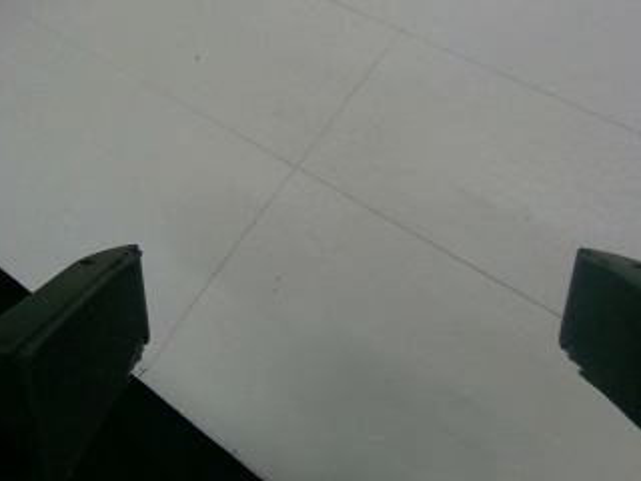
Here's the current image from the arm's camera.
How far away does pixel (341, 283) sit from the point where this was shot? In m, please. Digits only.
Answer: 0.179
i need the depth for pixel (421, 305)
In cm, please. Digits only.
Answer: 17.4
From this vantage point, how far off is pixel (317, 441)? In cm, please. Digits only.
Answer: 16.0
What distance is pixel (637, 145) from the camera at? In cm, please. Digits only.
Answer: 19.2
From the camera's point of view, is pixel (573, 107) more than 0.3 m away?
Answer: no
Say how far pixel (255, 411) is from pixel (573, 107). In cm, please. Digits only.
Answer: 19.2
